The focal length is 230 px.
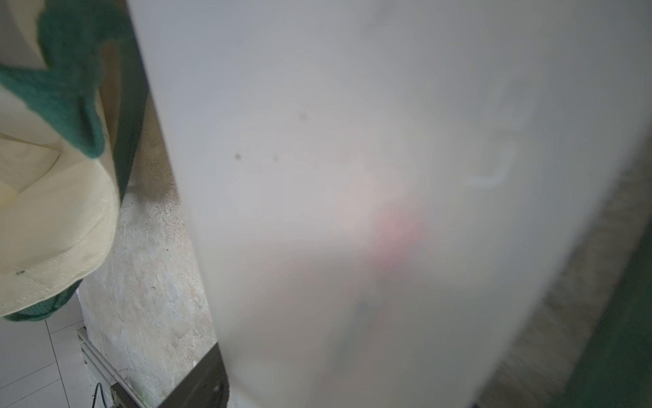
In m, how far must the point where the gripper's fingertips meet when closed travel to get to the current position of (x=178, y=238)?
0.15

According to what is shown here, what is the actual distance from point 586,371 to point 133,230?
0.32 m

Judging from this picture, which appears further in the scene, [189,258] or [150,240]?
[150,240]

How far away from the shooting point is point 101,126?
7.8 centimetres

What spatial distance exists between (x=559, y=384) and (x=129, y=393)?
507 millimetres

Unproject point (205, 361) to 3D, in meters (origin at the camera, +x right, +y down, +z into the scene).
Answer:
(-0.038, 0.046, 0.077)

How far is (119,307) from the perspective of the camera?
1.032 feet

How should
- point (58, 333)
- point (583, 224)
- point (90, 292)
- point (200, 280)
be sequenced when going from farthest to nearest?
point (58, 333), point (90, 292), point (200, 280), point (583, 224)

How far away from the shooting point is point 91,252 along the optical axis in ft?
0.53

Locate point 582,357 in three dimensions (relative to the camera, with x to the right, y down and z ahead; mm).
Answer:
(78, 39, 67)

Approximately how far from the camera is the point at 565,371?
0.07 m

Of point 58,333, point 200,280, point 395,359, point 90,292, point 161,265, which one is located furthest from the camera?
point 58,333

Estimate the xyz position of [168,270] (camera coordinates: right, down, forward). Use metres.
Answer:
(-0.136, 0.048, 0.208)

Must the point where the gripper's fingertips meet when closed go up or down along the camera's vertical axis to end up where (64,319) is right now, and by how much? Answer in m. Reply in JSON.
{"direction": "down", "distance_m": 0.162}

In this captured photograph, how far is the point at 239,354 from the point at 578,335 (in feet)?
0.37

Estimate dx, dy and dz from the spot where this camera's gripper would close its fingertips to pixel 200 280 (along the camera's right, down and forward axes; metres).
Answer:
(-0.088, -0.004, 0.076)

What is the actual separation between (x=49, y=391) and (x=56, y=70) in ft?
2.48

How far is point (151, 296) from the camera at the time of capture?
244 millimetres

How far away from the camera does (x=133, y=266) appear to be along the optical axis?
0.840 ft

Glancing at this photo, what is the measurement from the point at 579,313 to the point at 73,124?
161mm

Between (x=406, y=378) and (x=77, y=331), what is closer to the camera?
(x=406, y=378)

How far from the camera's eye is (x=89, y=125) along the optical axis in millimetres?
76

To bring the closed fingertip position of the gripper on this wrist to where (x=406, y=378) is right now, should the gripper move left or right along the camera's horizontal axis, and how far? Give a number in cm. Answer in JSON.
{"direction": "right", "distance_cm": 3.1}

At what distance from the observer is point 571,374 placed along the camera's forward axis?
0.07 m

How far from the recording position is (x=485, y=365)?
8.0cm

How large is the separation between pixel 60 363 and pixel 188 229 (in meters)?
0.64
